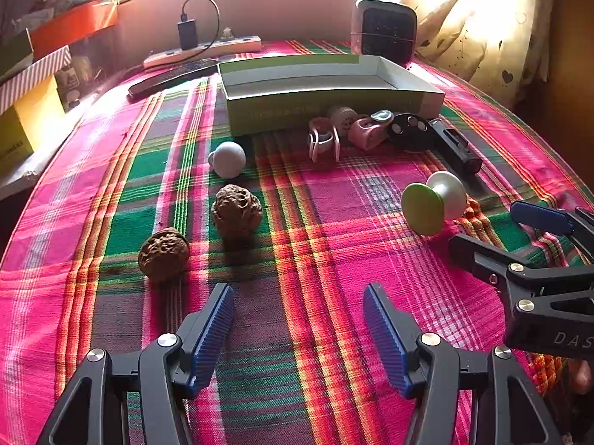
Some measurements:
If you traced a finger across the picture starting from its left side, would it hit the spool at (441, 199) after the smooth white ball at (228, 159)?
yes

Someone faces the lens and wants the smooth white ball at (228, 159). Starting from the spool at (441, 199), which way should they reach, their right or left?
right

